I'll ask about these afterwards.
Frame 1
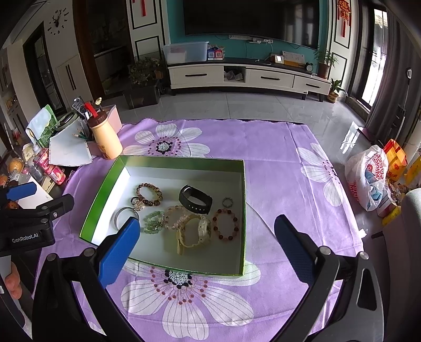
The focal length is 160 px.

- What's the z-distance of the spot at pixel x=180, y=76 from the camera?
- About 5.1 feet
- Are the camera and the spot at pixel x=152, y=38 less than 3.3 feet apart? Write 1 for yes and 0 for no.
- 0
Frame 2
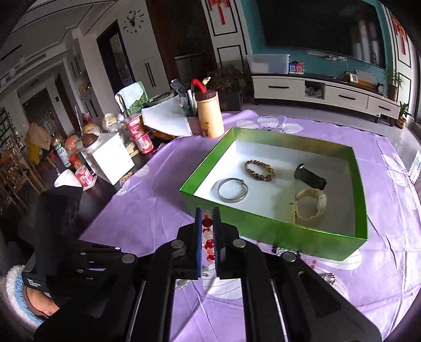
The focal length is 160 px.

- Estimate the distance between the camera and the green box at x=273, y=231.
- About 0.6 feet
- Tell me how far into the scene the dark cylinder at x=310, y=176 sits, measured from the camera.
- About 0.8 feet
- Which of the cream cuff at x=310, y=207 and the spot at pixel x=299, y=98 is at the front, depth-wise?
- The cream cuff at x=310, y=207
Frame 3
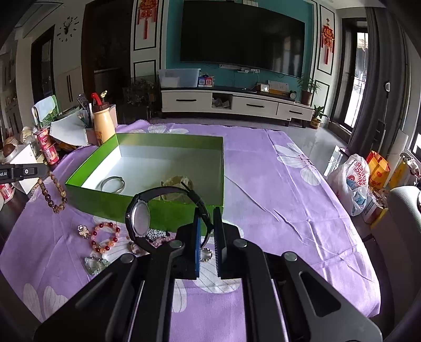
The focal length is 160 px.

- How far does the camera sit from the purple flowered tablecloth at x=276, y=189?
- About 1.1 feet
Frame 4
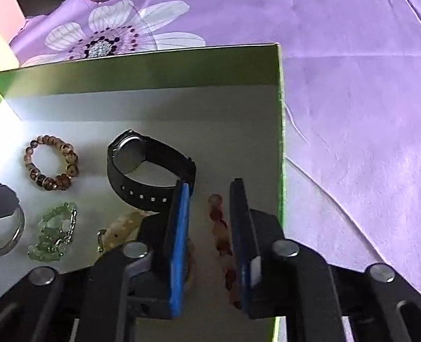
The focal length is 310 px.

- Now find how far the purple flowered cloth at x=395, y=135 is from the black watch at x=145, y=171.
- About 0.6 feet
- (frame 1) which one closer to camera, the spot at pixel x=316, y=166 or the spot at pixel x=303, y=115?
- The spot at pixel x=316, y=166
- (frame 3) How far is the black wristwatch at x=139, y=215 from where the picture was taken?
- About 0.4 feet
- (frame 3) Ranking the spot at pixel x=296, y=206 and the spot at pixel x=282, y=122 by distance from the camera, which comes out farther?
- The spot at pixel x=282, y=122
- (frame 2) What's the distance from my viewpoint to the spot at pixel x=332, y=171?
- About 0.9 feet
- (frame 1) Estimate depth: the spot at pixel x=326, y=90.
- About 4.9 feet
